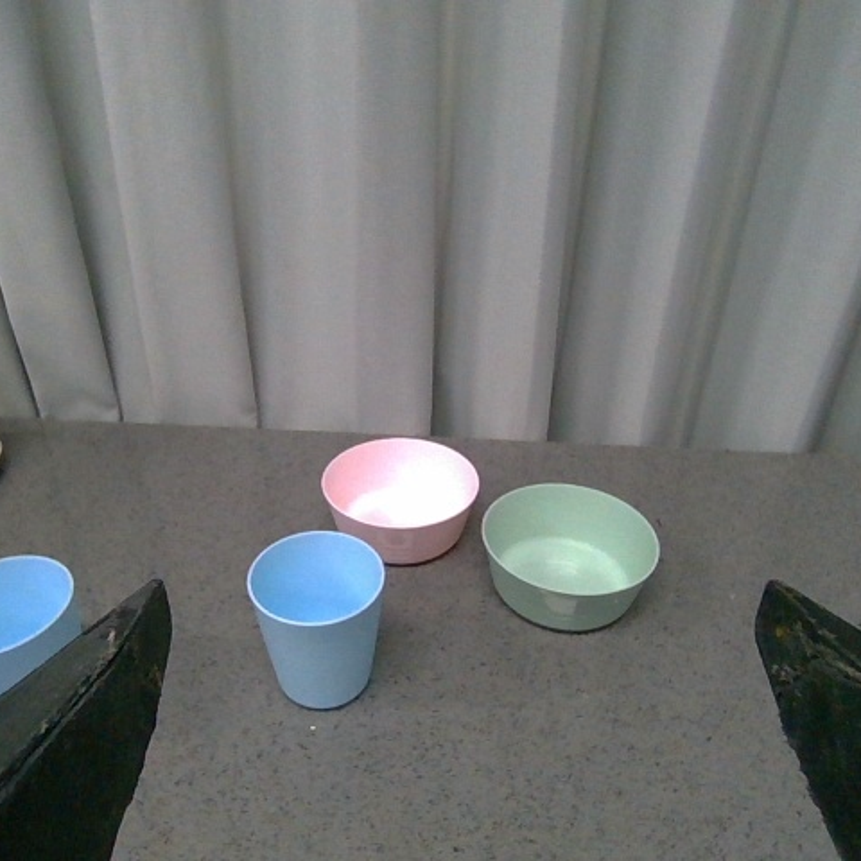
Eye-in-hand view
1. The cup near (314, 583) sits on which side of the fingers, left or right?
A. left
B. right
A
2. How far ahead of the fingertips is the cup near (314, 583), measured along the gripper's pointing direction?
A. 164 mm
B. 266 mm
B
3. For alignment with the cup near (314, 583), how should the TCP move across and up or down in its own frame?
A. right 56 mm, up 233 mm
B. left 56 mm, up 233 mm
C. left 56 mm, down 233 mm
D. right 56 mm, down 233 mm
C
